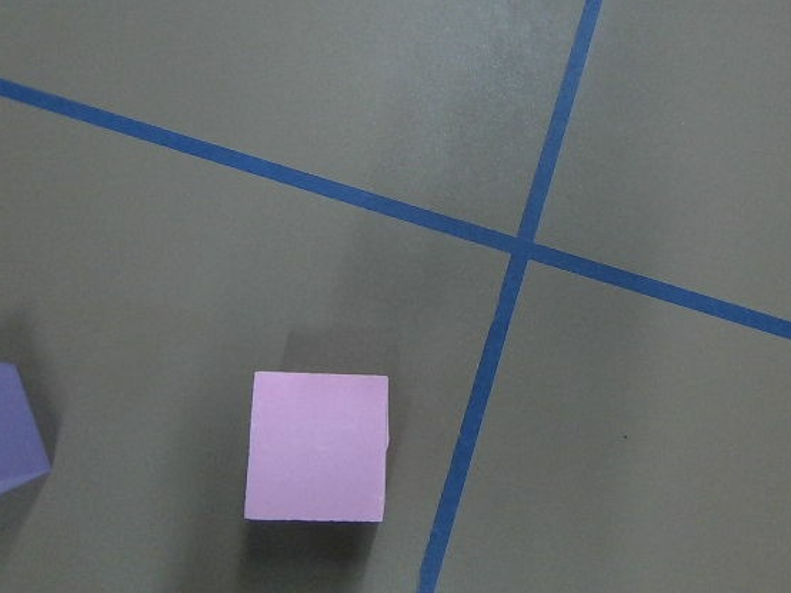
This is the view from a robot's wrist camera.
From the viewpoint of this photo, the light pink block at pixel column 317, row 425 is 29.4 cm away.
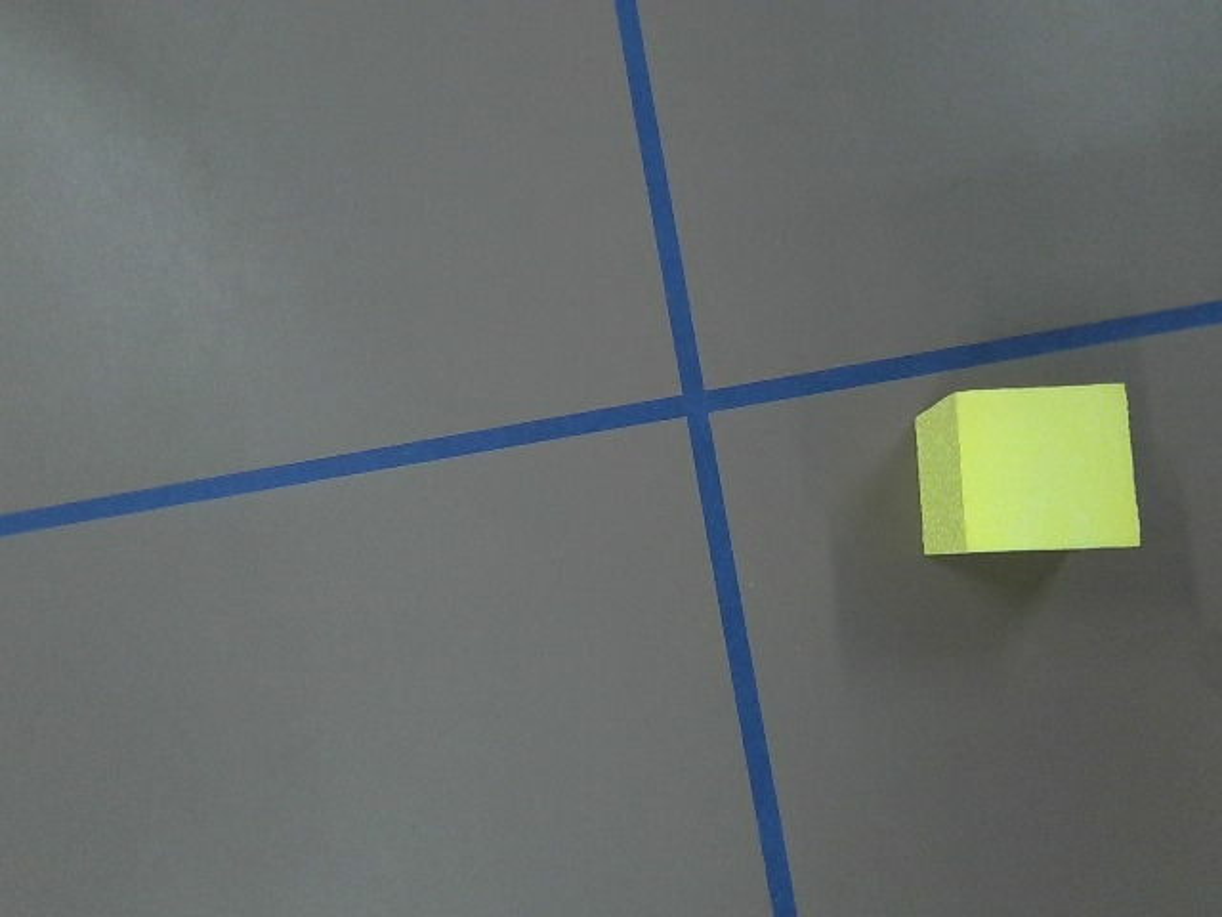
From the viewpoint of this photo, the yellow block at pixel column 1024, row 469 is 32.5 cm away.
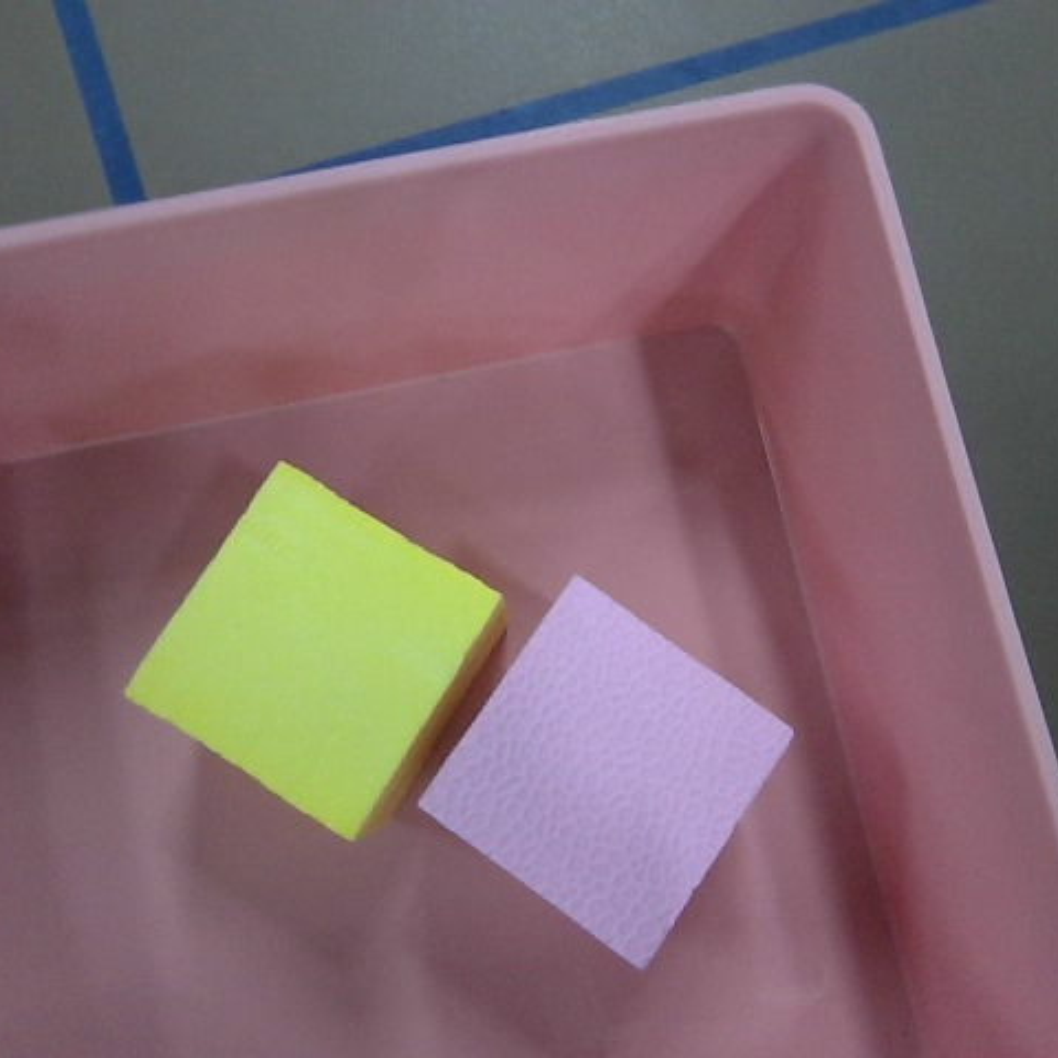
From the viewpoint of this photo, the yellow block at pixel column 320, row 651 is 24.8 cm away.
